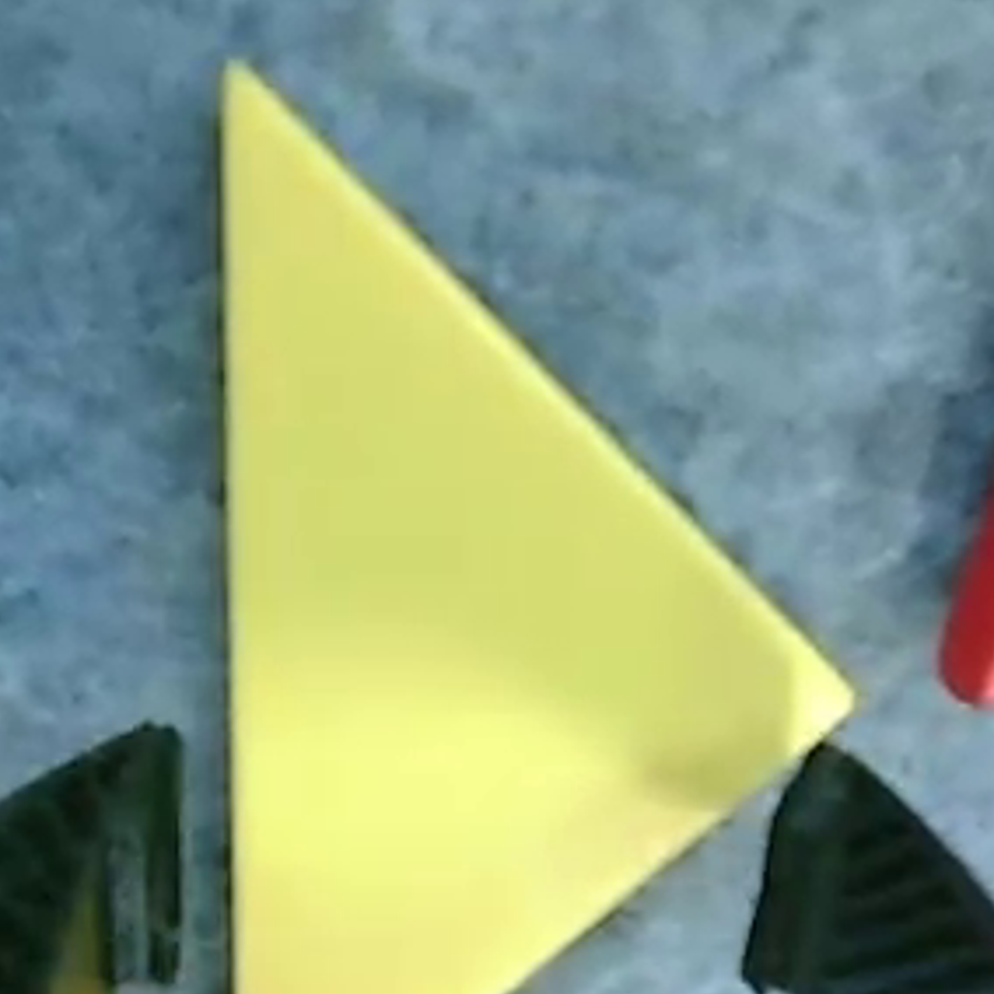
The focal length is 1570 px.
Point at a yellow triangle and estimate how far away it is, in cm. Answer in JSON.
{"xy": [505, 680], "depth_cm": 12.6}
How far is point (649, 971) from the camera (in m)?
0.142
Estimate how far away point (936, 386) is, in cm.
12.7
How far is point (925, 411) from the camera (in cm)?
12.8
